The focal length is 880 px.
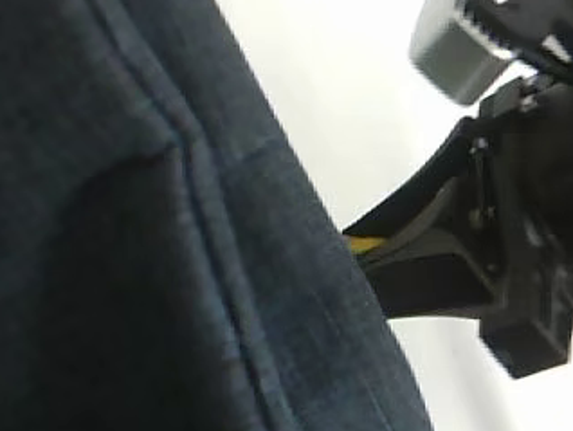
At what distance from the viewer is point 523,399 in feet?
1.92

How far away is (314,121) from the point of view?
1.661 feet

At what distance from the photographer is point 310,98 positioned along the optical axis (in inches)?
20.16

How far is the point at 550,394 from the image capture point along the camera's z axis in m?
0.62

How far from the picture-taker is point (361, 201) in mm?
516

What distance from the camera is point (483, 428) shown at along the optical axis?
53.3 cm

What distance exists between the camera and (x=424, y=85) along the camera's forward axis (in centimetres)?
63.6

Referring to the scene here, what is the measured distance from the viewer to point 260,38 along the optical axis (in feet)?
1.61
